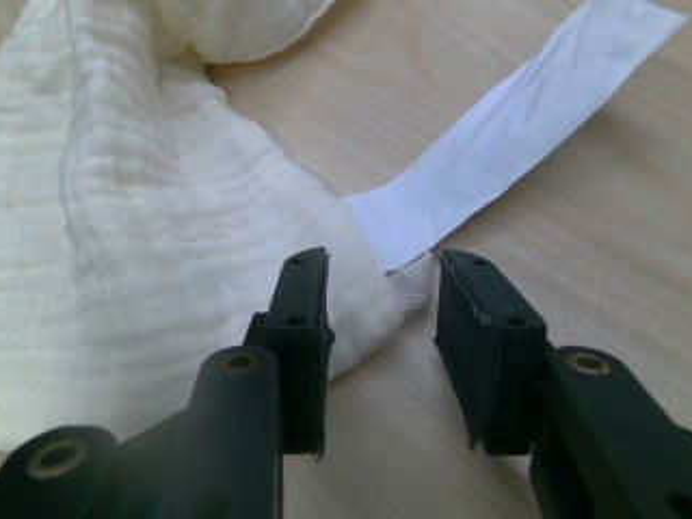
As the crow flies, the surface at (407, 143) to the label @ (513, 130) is 0.03 meters.
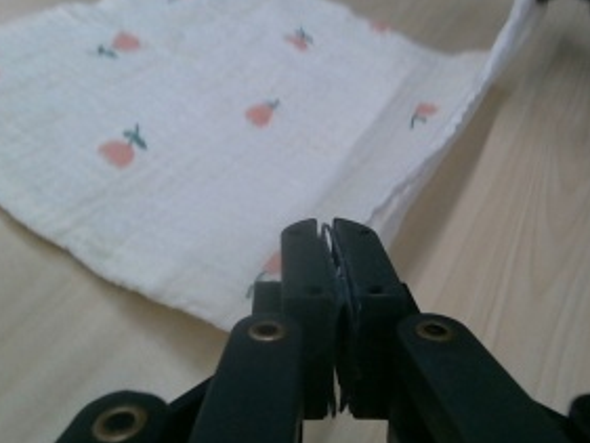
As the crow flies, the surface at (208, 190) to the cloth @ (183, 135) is 0.04 meters.
